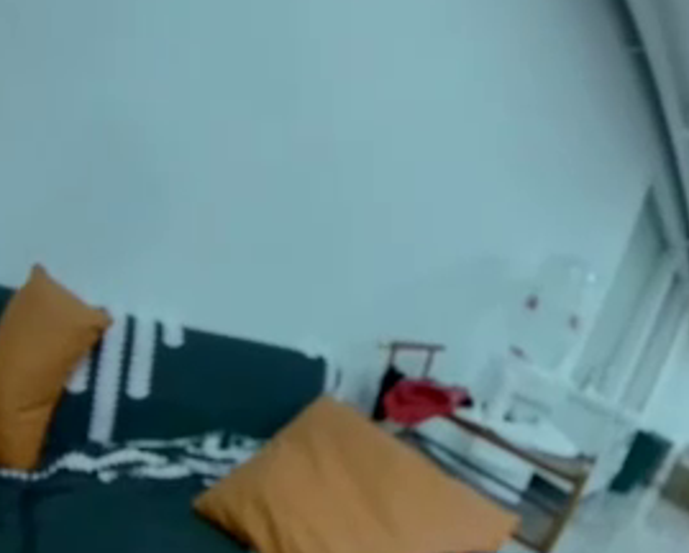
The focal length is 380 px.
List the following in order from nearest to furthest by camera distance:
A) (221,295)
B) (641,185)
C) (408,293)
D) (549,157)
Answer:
(221,295) < (408,293) < (549,157) < (641,185)

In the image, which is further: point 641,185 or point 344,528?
point 641,185

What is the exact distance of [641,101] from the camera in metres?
1.91

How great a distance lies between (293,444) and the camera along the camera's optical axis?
2.454ft

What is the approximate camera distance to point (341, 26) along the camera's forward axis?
0.99m

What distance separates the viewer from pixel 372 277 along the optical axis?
4.047 ft

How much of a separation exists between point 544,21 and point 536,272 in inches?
40.86

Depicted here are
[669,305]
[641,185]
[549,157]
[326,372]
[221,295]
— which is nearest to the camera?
[221,295]

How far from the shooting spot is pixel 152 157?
0.85 metres

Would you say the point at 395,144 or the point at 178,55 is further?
the point at 395,144

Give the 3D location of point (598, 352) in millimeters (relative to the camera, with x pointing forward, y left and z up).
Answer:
(2729, -2109, -570)

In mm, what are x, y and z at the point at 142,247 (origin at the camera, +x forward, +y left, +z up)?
(882, 452, 77)

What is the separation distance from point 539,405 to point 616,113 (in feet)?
5.55

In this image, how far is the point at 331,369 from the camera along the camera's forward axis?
1.16 metres

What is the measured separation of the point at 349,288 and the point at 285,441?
550 mm

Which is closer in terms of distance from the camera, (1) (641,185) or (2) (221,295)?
(2) (221,295)

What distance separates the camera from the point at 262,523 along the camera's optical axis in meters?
0.59

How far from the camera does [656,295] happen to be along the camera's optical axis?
3.21m

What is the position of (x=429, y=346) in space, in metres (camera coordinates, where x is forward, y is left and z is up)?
(1.276, -0.281, -0.236)

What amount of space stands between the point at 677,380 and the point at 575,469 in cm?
570.6

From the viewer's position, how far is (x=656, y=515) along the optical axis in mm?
2190

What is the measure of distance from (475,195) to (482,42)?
0.54 m

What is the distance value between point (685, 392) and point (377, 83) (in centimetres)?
615.5
